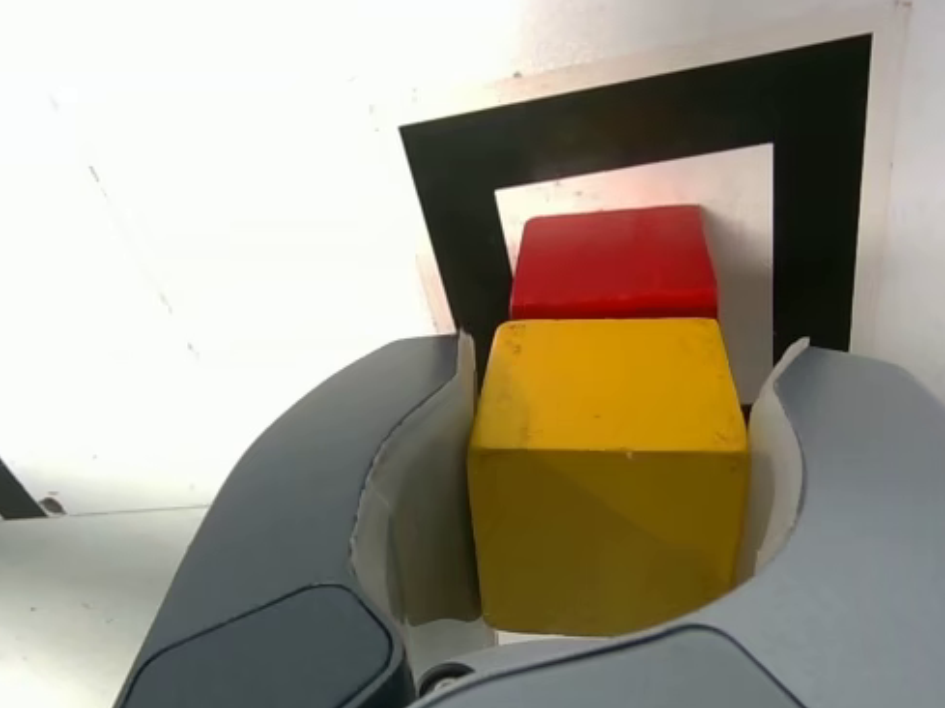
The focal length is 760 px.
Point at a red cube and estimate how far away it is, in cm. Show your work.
Pixel: (625, 262)
Endpoints: (518, 262), (710, 262)
Apparent span = 710 - 518 = 192 px
Physical span: about 3.8 cm
Distance from the camera = focal length * physical span / apparent span = 760 * 3.8 / 192 = 15.0 cm
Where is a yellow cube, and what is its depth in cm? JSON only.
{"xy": [607, 449], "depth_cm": 10.6}
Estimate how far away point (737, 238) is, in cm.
17.4
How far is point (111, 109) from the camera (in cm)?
17.4
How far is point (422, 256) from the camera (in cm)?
18.8
